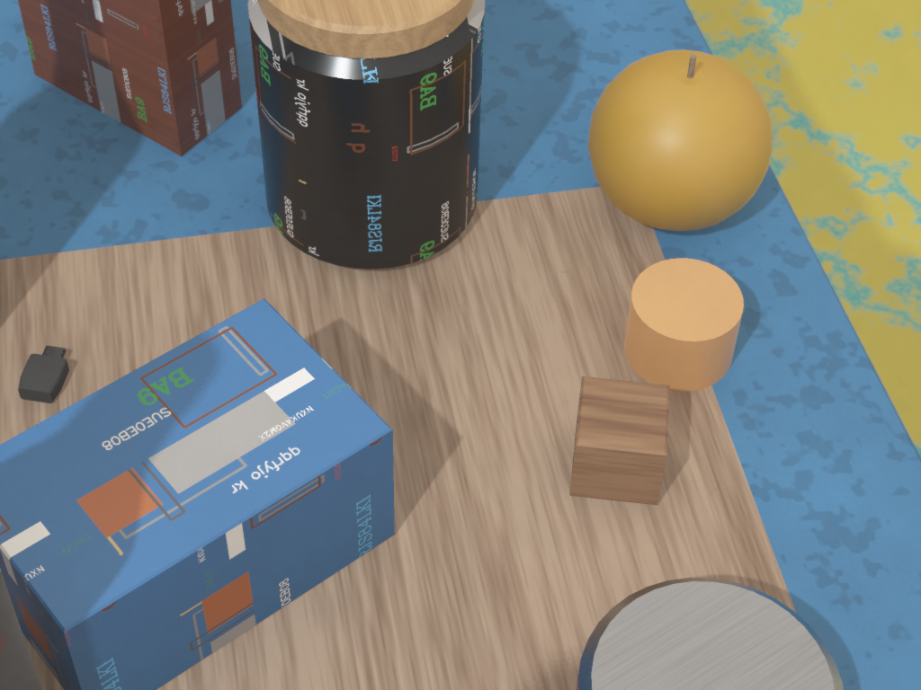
* **lens-to-cube near (620, 440) distance:** 597 millimetres
* **the cylinder near (683, 323) breadth:** 41 millimetres
* **the plug near (44, 375) width:** 16 millimetres
